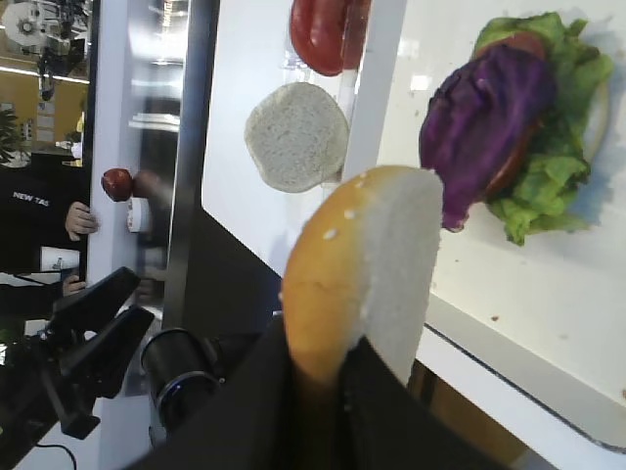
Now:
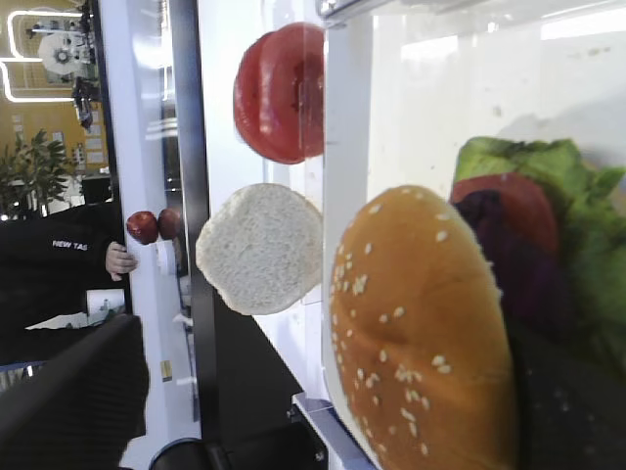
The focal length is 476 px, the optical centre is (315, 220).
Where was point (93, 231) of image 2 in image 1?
[57, 189]
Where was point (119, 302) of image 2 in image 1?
[73, 263]
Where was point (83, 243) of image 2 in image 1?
[45, 199]
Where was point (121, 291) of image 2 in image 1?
[77, 252]
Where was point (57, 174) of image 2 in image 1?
[5, 143]
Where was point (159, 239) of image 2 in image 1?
[133, 198]
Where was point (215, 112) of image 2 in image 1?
[229, 63]
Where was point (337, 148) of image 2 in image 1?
[373, 57]
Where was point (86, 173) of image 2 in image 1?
[35, 149]
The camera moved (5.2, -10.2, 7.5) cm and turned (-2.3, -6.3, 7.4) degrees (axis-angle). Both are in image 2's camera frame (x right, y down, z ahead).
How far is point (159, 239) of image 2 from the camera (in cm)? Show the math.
Same point in image 1: (133, 198)
Lens distortion: small
With the camera's turn undone = (133, 198) rotated by (2.3, 6.3, -7.4) degrees = (188, 200)
Disparity in y = 200 - 239 = -39 px
Pixels from centre = 200 - 220 = -20 px
Depth = (focal length * move down - pixels from centre * move ahead) / disparity = (476 * (-10.2) - (-20) * 7.5) / (-39) = (-4855.2 - (-150)) / (-39) = -4705.2 / (-39) = 120.6 cm
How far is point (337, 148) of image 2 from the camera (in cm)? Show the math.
Same point in image 1: (373, 57)
Lens distortion: small
With the camera's turn undone = (373, 57) rotated by (2.3, 6.3, -7.4) degrees = (405, 23)
Disparity in y = 23 - 148 = -125 px
Pixels from centre = 23 - 220 = -197 px
Depth = (focal length * move down - pixels from centre * move ahead) / disparity = (476 * (-10.2) - (-197) * 7.5) / (-125) = (-4855.2 - (-1477.5)) / (-125) = -3377.7 / (-125) = 27.0 cm
